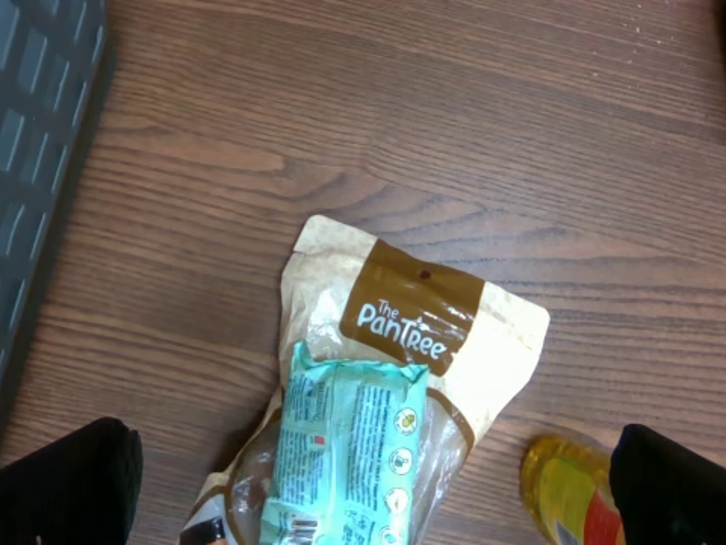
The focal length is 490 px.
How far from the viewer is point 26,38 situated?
203 millimetres

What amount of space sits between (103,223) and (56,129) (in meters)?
0.071

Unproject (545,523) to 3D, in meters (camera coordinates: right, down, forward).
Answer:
(0.101, 0.138, 0.268)

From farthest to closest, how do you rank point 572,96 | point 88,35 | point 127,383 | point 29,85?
1. point 572,96
2. point 127,383
3. point 88,35
4. point 29,85

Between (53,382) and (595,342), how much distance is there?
0.335 metres

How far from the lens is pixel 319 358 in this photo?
269 mm

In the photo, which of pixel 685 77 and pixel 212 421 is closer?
pixel 212 421

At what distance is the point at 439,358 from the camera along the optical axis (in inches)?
10.59

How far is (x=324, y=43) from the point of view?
1.040 feet

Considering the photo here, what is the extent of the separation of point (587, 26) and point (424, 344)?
0.244 meters

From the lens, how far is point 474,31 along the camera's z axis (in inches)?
12.72

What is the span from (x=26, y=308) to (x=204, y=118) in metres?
0.153

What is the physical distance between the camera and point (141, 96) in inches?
12.12

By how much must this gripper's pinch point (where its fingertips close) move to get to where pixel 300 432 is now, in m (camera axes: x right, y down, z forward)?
(-0.032, 0.046, 0.152)

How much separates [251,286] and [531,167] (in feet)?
0.639

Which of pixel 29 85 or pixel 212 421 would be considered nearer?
pixel 29 85

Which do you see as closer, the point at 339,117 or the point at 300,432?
the point at 300,432

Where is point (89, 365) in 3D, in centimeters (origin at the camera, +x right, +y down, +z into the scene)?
(-16.4, 5.6, 29.5)

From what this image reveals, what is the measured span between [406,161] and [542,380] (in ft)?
0.538

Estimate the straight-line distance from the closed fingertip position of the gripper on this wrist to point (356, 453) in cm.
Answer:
15.5

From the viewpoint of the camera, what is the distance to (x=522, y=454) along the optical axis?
30.6 cm

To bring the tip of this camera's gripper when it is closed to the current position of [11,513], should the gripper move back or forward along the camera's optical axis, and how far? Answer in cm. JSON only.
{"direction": "back", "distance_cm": 3.0}

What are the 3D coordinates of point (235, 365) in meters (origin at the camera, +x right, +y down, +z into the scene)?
(-0.078, 0.057, 0.299)

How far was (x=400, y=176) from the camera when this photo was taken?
31.3cm

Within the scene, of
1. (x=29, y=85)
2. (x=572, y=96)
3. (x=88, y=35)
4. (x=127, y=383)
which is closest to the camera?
(x=29, y=85)

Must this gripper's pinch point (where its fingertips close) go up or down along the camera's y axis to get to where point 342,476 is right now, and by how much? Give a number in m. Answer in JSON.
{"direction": "down", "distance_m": 0.067}

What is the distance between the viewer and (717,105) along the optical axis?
328 millimetres
